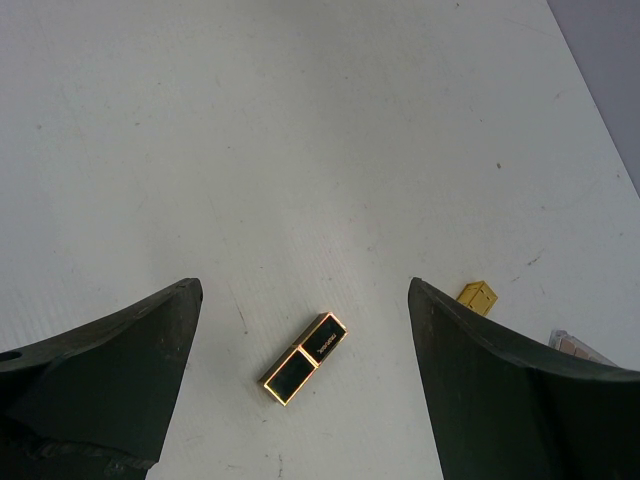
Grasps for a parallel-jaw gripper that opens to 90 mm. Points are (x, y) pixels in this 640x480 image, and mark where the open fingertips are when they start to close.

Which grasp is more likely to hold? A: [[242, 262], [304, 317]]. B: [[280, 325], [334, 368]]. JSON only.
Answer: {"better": "B", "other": "misses"}

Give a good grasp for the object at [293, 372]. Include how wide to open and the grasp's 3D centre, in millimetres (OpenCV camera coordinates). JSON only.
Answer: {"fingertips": [[281, 335], [320, 376]], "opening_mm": 46, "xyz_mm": [-15, 86, 308]}

